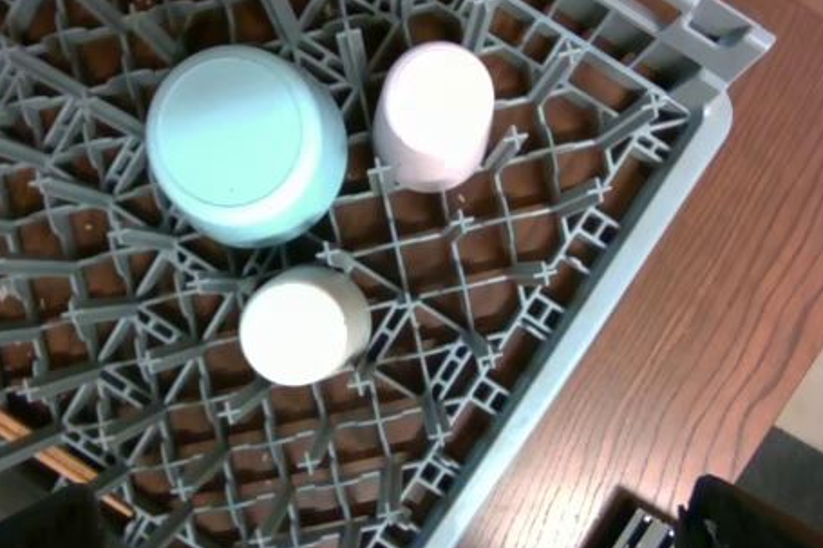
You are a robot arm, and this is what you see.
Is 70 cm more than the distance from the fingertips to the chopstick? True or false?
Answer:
True.
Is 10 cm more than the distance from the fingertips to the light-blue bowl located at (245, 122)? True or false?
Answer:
False.
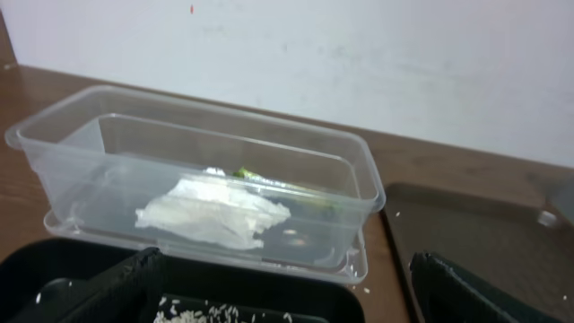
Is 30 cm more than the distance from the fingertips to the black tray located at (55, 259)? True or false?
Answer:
True.
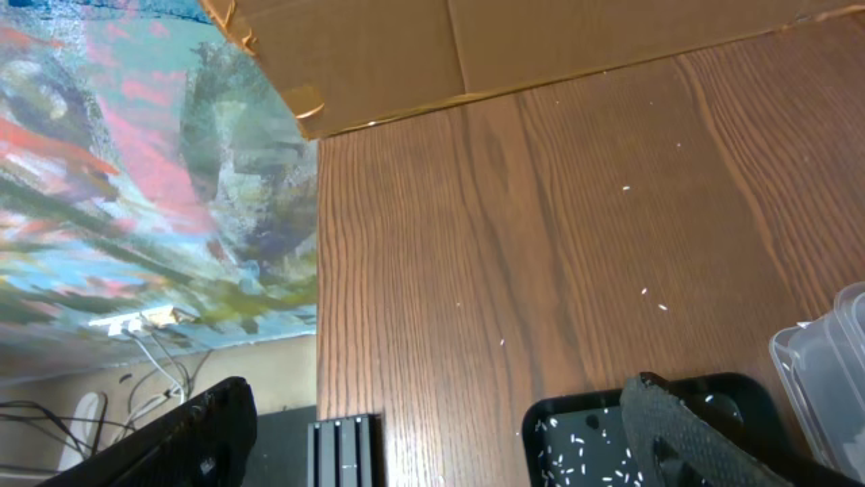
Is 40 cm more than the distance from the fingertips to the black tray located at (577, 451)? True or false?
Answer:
True.
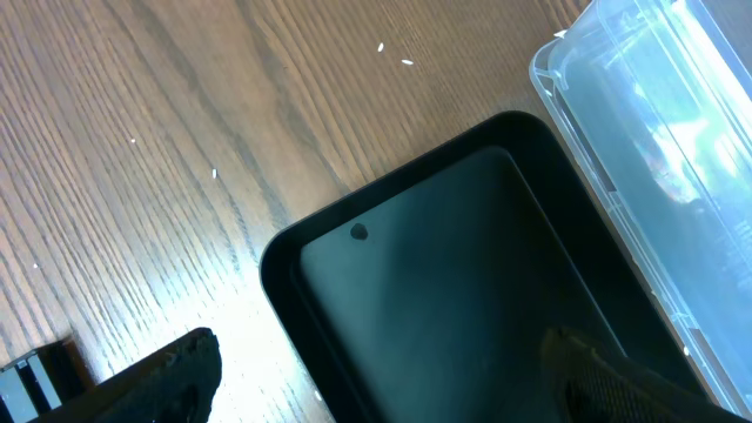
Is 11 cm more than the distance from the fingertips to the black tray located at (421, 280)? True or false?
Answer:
False.
